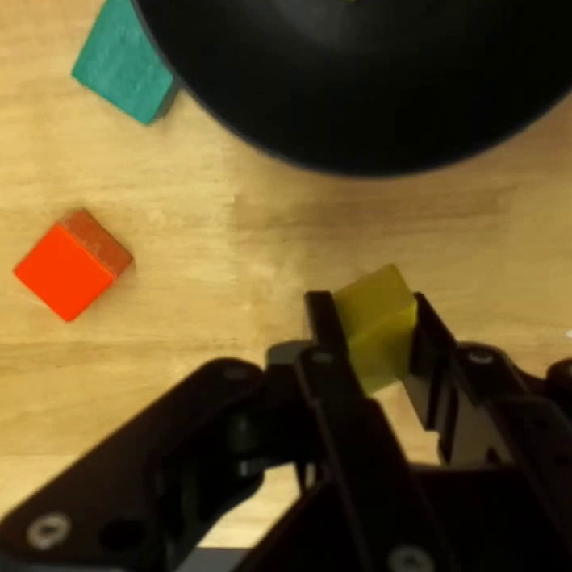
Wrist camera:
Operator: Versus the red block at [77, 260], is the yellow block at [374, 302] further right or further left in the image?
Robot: right
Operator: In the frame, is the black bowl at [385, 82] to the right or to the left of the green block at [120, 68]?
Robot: right
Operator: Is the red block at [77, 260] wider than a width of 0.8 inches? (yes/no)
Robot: yes
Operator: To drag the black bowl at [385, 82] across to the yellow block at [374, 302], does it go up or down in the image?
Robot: down
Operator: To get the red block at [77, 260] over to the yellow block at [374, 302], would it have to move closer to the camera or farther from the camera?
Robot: closer
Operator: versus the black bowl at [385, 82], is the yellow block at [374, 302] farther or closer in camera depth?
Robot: closer
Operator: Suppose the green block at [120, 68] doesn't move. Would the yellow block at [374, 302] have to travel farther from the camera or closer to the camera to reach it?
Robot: farther
